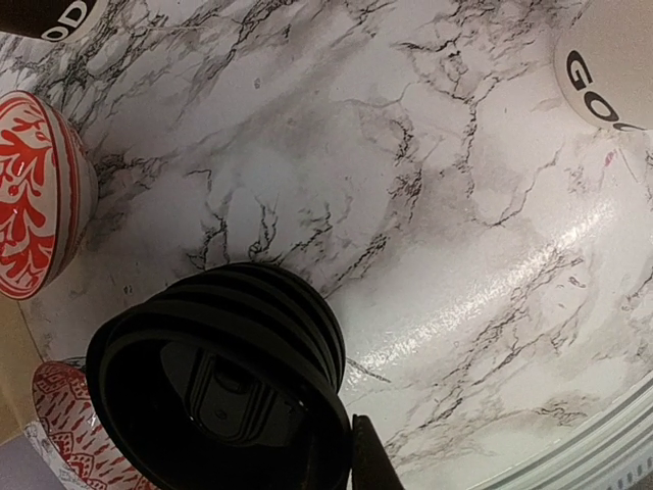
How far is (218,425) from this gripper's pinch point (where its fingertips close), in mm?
43

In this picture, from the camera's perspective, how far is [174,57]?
0.526 ft

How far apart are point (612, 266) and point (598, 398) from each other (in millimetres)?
88

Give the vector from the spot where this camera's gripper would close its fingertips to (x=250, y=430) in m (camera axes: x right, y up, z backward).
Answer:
(-0.029, -0.007, -0.010)

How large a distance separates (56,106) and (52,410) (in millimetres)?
213

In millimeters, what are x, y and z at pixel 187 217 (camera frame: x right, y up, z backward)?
(-79, 18, -175)

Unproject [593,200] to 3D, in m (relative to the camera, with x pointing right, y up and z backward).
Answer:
(0.137, 0.027, -0.145)

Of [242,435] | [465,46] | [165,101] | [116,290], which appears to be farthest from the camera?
[116,290]

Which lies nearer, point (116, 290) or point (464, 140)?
point (464, 140)

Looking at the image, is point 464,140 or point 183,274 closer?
point 464,140

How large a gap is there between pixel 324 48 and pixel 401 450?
0.749 feet

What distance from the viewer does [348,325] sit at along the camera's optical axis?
0.568 ft

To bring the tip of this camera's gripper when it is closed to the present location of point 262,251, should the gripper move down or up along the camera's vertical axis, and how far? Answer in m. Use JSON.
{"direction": "up", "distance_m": 0.053}

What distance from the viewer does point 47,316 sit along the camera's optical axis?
0.207 metres

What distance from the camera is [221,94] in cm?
16.1

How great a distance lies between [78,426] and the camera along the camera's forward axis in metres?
0.178

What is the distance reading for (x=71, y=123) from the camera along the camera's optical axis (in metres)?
0.176

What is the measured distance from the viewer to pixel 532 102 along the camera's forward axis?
141mm

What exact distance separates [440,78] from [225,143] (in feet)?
0.367

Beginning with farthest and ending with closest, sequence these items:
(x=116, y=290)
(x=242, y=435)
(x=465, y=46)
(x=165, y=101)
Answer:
(x=116, y=290), (x=165, y=101), (x=465, y=46), (x=242, y=435)

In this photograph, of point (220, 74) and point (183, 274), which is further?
point (183, 274)

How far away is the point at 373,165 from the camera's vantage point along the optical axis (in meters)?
0.158

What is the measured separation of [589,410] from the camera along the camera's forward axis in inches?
6.44

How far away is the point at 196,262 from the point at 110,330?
10.0cm

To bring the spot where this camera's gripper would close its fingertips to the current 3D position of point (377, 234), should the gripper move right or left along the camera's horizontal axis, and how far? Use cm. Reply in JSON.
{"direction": "right", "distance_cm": 2.0}

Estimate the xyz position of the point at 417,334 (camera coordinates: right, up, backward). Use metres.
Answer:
(0.043, -0.042, -0.169)

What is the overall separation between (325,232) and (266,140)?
0.054 metres
